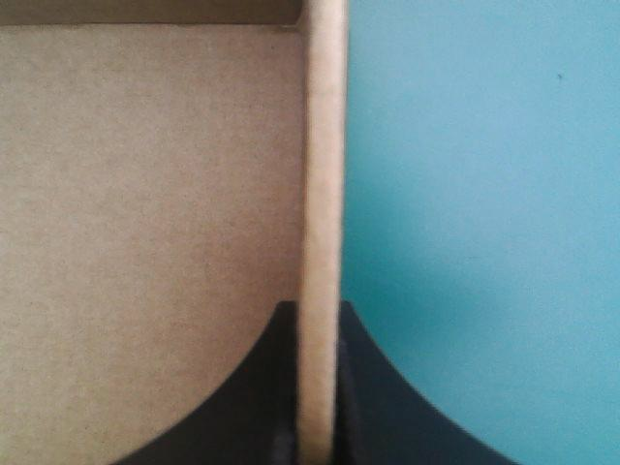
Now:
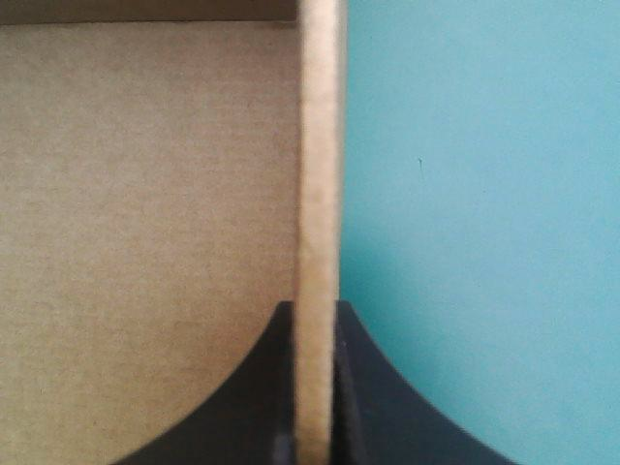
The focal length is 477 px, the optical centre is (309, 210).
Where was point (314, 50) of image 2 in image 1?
moved
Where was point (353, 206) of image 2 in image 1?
[370, 157]
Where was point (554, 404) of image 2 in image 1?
out of view
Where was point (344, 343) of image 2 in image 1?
on the gripper
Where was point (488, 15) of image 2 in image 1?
out of view
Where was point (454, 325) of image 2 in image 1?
[561, 434]
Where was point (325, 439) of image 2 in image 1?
moved
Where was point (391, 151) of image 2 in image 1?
[473, 30]
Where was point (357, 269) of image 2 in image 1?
[369, 298]
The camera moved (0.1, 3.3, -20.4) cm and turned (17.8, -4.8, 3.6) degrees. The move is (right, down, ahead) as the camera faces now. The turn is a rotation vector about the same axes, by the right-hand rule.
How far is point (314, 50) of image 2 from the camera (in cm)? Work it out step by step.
Same point in image 1: it moved, so can't triangulate
Depth ~ 6.4 cm
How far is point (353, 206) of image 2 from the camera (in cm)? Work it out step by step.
Same point in image 1: (370, 157)
Lens distortion: small
With the camera's turn undone = (370, 157) rotated by (-17.8, 4.8, -3.6) degrees = (414, 302)
Parallax in y = 302 - 206 = 96 px
Pixels from centre = 302 - 210 = 92 px
Depth = (focal length * move down - pixels from centre * move ahead) / parallax = (477 * 3.3 - 92 * (-20.4)) / 96 = (1574.1 - (-1876.8)) / 96 = 3450.9 / 96 = 35.9 cm
